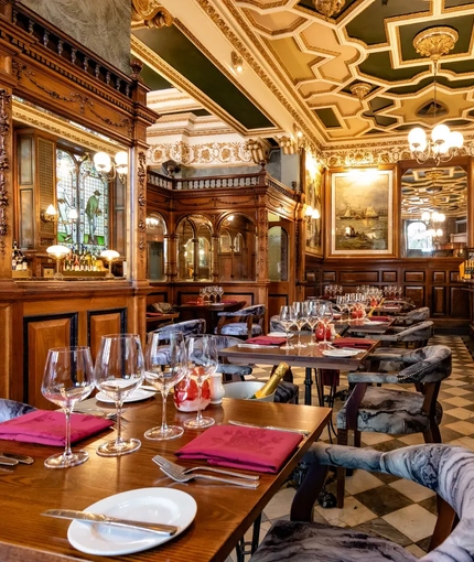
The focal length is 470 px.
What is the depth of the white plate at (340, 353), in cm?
285.4
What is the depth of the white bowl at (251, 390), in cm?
236.5
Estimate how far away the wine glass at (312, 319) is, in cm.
352.3
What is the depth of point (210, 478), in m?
1.021
